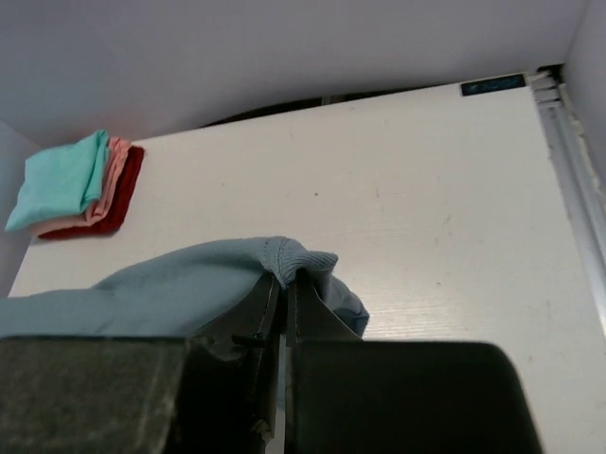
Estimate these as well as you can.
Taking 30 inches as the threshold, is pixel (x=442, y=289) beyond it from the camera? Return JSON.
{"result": false}
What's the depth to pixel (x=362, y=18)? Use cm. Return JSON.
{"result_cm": 62.6}
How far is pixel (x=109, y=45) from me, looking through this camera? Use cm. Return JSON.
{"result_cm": 71.2}
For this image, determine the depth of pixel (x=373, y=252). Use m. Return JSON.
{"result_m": 0.606}
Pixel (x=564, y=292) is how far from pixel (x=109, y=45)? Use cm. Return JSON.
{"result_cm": 88.3}
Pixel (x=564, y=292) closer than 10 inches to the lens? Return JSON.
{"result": false}
